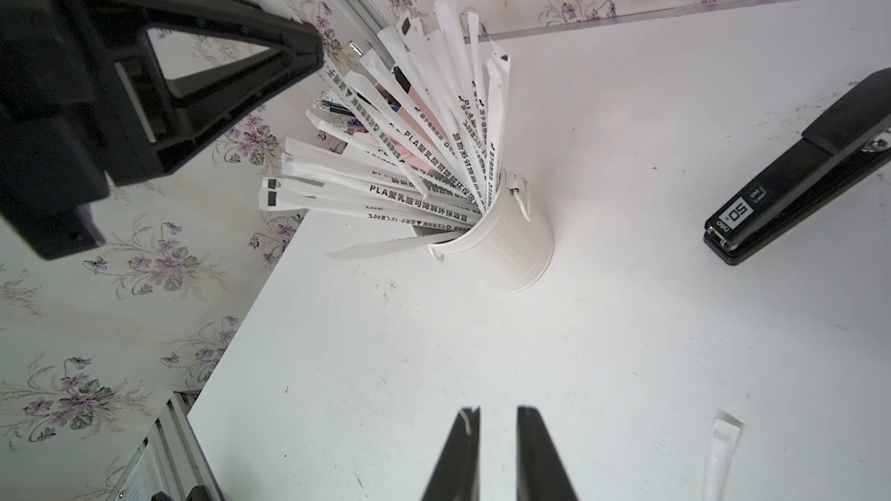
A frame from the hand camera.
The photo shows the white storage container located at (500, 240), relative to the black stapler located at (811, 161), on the left.
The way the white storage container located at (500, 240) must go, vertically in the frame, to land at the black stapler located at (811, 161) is up.
